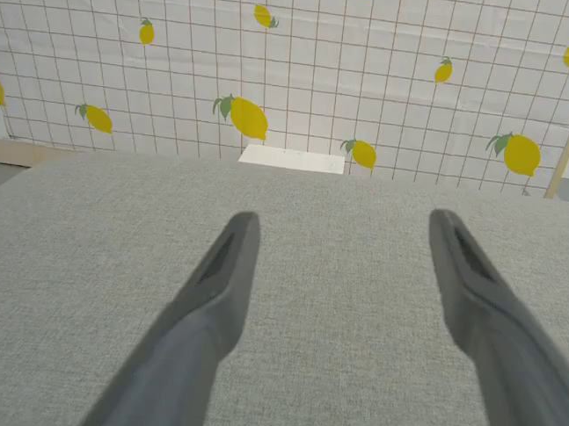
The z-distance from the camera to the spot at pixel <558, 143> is 32.2 in.
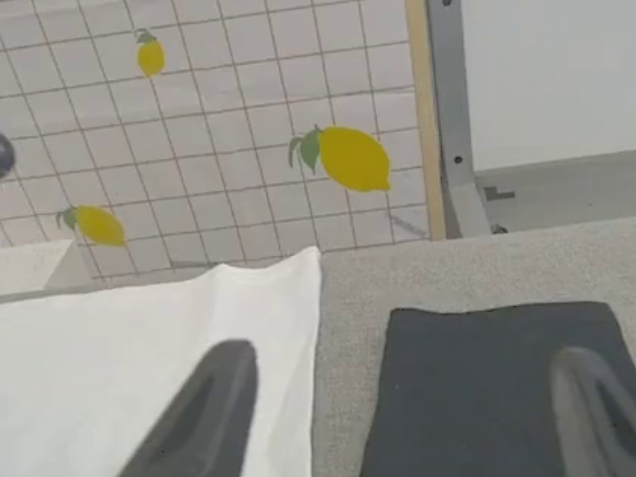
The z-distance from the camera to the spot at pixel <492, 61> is 37.9 in.
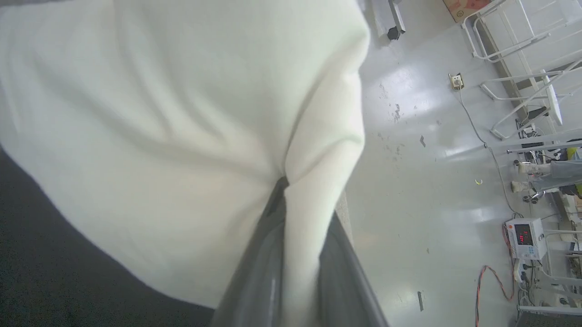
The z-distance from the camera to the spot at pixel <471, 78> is 61.9 in.
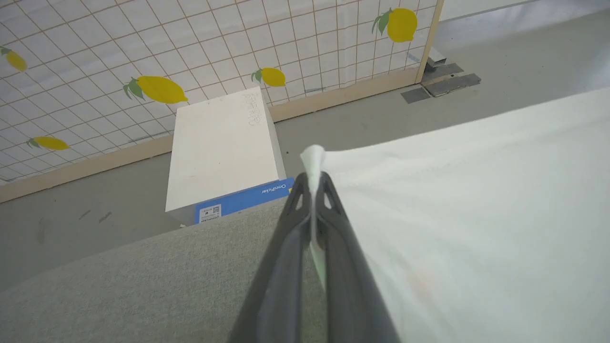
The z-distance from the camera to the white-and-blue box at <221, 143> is 19.6 in.
